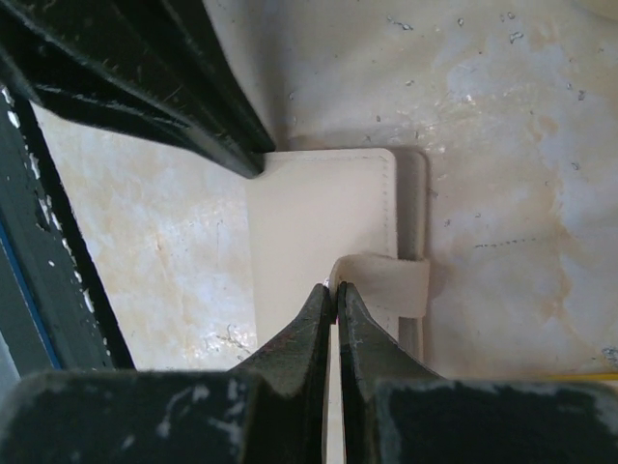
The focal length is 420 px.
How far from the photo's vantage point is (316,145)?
177 mm

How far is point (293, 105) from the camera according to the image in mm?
178

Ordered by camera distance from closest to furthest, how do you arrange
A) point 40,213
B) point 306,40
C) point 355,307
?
point 355,307, point 306,40, point 40,213

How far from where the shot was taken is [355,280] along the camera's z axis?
0.158 metres

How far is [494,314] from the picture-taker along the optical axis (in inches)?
6.02

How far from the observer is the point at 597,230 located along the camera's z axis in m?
0.129

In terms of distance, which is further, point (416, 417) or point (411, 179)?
point (411, 179)

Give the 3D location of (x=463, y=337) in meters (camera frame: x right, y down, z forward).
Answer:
(0.062, 0.042, 0.162)

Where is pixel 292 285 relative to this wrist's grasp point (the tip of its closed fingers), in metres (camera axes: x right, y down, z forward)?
(-0.017, 0.002, 0.039)

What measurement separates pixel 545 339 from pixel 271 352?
113 millimetres

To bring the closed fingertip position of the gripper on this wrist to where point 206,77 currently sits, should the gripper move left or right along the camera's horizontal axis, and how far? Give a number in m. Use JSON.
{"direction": "left", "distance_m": 0.044}

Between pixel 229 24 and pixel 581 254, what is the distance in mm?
169

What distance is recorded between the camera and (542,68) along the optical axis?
12.8 centimetres

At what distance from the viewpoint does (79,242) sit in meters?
0.280

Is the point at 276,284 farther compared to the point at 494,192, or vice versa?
the point at 276,284

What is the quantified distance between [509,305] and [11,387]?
38.9cm

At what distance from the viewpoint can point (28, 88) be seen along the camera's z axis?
0.135 m

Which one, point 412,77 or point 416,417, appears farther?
point 412,77

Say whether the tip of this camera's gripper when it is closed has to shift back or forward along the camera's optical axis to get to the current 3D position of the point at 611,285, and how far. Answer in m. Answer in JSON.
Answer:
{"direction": "back", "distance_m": 0.018}

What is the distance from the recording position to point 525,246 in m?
0.142

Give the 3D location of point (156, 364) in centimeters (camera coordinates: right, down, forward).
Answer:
(-9.4, 8.3, 26.8)

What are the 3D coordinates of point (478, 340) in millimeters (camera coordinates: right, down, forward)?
(67, 43, 159)

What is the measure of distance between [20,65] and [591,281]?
0.620 ft

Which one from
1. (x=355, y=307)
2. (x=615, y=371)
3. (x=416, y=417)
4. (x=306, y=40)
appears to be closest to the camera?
(x=416, y=417)

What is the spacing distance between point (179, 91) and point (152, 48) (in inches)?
0.57

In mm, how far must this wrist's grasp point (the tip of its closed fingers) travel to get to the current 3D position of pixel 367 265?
16

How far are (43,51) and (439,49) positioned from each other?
0.124m
